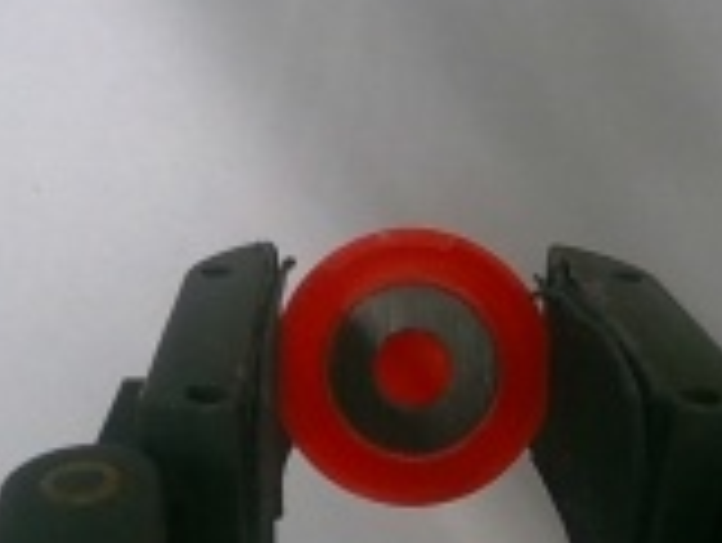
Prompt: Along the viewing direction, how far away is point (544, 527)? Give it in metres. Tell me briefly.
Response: Point (544, 527) is at a depth of 0.159 metres.

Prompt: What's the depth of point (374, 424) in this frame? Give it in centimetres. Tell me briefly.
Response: Along the camera's viewing axis, point (374, 424) is 9.0 centimetres out.

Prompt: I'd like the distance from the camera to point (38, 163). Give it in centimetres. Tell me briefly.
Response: The camera is separated from point (38, 163) by 16.4 centimetres.

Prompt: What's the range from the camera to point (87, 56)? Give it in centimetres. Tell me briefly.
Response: The camera sees point (87, 56) at a depth of 16.6 centimetres.

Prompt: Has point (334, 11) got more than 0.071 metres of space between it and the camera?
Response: Yep

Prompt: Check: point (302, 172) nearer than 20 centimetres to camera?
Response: Yep

